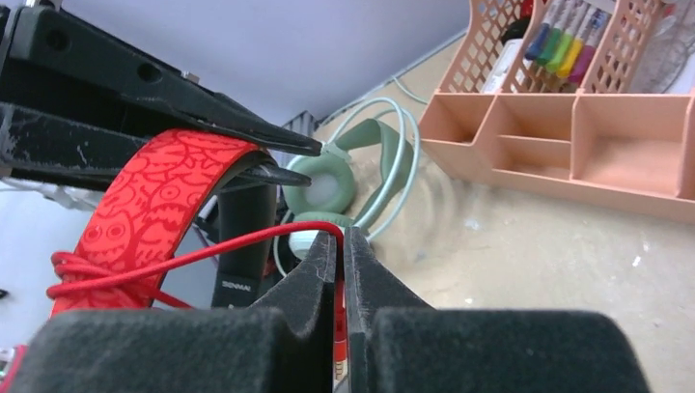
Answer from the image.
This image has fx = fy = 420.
Range to the spot at (493, 59)? Answer: 53.8 centimetres.
Tell me how far into the scene the spot at (490, 21) sits, measured from the camera. Answer: 51.7 centimetres.
camera to the spot at (436, 300) longer than camera to the spot at (192, 200)? Yes or no? Answer: Yes.
The spot at (263, 111) vs the spot at (175, 123), which is nearer the lens? Answer: The spot at (175, 123).
camera to the spot at (291, 118) distance pls Answer: 84.7 centimetres.
how far the spot at (291, 118) from the spot at (493, 59) Answer: 43.2 centimetres.
